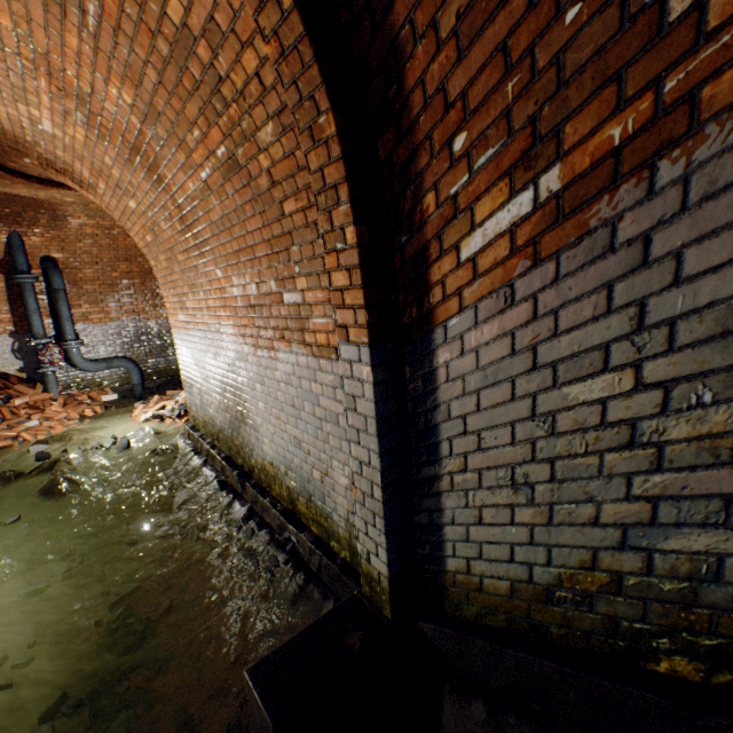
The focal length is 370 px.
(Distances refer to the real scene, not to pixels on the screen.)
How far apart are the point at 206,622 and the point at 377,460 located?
92.4 inches

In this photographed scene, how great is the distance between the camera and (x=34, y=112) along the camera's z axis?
3549mm

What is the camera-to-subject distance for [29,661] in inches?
114

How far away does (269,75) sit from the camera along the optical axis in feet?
5.80

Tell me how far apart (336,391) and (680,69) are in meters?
2.02

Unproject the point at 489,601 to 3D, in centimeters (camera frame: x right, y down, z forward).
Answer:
(59, 112, 175)

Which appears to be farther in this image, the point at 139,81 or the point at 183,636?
the point at 183,636

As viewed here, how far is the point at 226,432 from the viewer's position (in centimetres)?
468

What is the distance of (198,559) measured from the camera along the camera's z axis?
3.63 meters

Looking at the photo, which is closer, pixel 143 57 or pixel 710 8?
pixel 710 8

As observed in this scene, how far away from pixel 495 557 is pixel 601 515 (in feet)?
1.89

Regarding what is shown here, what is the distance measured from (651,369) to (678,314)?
17 centimetres

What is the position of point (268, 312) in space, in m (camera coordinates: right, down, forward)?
(-0.79, -0.44, 2.96)

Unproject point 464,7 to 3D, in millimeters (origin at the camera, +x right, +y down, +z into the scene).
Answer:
(318, -1167, 1191)

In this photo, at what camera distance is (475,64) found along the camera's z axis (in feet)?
4.05

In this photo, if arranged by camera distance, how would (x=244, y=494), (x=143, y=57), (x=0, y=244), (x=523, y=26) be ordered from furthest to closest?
(x=0, y=244) > (x=244, y=494) > (x=143, y=57) > (x=523, y=26)

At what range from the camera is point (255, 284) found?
300cm

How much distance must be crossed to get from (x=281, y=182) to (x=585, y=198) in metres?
1.70

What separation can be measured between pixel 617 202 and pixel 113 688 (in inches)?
163

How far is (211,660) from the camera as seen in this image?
2.65 metres

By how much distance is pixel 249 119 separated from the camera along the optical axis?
81.7 inches

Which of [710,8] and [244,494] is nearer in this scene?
[710,8]

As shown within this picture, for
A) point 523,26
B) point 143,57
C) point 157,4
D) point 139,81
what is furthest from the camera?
point 139,81
